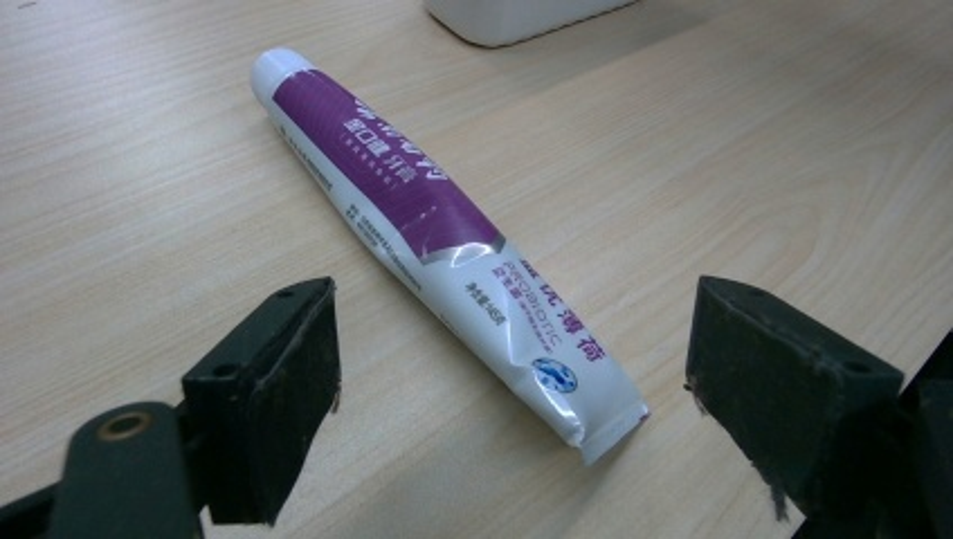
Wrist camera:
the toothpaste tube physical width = 3 cm.
